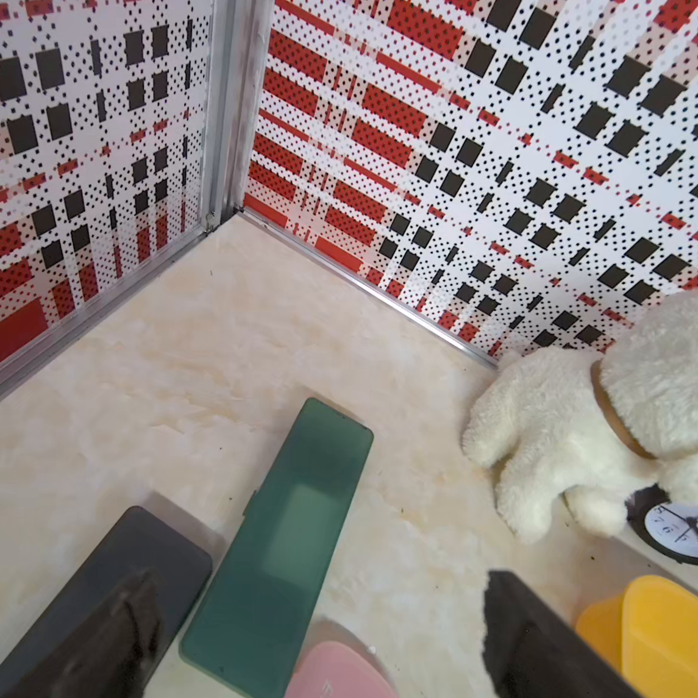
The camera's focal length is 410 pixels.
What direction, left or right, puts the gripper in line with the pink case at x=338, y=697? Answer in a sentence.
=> With the gripper as reference, the pink case at x=338, y=697 sits to the right.
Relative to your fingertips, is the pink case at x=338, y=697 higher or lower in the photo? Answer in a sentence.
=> The pink case at x=338, y=697 is lower in the photo.
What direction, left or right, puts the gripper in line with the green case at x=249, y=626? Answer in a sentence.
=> With the gripper as reference, the green case at x=249, y=626 sits to the left.
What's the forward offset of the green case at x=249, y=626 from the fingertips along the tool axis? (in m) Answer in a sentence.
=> For the fingertips to be even with the green case at x=249, y=626, the arm must advance 0.098 m.
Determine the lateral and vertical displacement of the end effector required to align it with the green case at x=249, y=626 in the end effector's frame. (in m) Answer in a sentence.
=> Aligning the claw with the green case at x=249, y=626 in the gripper frame takes 0.044 m left and 0.168 m down.
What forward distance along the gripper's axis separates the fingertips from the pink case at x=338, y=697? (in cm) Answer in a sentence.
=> The axial distance from the jaws to the pink case at x=338, y=697 is 7.9 cm.
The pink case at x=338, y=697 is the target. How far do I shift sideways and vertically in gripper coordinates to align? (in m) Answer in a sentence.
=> To line the gripper up with the pink case at x=338, y=697 in its own frame, it should move 0.013 m right and 0.205 m down.
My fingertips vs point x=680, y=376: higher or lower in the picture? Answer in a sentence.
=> In the picture, the fingertips appear lower than point x=680, y=376.
